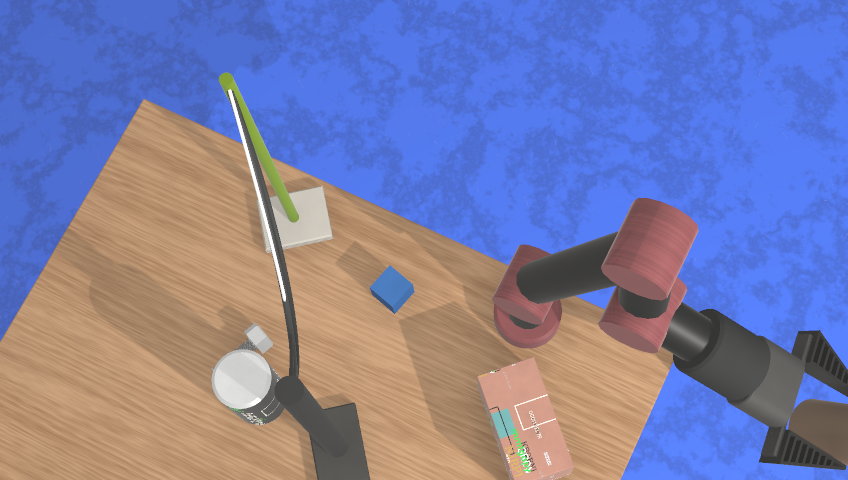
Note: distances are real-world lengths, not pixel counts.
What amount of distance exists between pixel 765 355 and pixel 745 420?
108.1cm

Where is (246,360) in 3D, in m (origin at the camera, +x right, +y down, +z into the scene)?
(-0.194, 0.132, 1.409)

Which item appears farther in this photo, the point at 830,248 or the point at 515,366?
the point at 830,248

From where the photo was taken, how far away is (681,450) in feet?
7.378

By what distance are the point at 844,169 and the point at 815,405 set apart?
1.146 m

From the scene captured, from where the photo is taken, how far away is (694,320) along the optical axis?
1.199 m

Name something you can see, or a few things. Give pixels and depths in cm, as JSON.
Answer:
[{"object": "cube", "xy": [392, 289], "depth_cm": 151.2}, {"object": "can", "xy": [247, 386], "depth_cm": 140.0}]

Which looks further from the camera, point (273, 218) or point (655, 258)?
point (273, 218)

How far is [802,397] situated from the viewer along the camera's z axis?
226.4 centimetres

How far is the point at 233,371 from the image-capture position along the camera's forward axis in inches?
55.35

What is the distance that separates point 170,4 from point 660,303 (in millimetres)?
1669

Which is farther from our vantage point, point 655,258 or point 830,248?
point 830,248

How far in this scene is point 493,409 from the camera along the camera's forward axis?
4.667 feet

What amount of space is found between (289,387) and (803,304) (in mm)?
1418

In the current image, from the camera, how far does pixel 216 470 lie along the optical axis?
1.498 meters

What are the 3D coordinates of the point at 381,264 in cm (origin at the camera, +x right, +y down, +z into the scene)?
(-5.2, 3.0, 156.0)

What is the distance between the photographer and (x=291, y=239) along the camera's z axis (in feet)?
5.116

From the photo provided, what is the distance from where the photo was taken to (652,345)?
117.4cm
